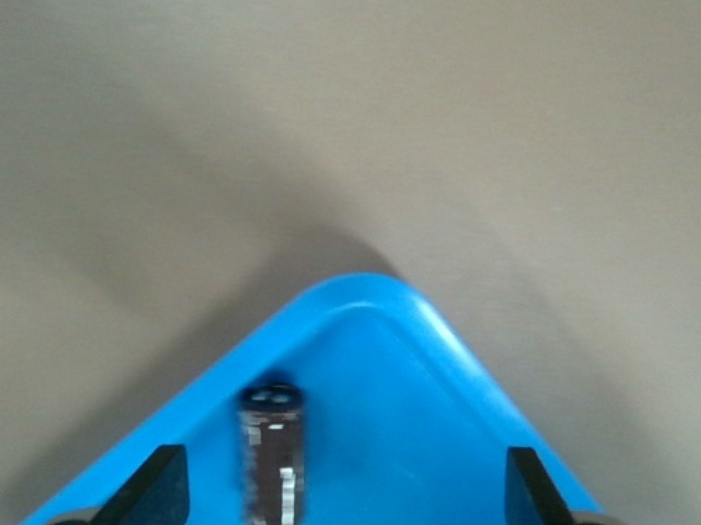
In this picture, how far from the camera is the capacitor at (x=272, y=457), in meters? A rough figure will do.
0.23 meters.
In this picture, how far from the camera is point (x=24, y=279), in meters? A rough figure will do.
0.24 meters.
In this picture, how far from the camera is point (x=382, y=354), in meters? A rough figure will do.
0.25 meters.
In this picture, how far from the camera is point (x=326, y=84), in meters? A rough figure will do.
0.23 meters.
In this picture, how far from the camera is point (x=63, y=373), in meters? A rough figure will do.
0.25 meters.
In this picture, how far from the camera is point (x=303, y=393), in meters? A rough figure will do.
0.25 meters.
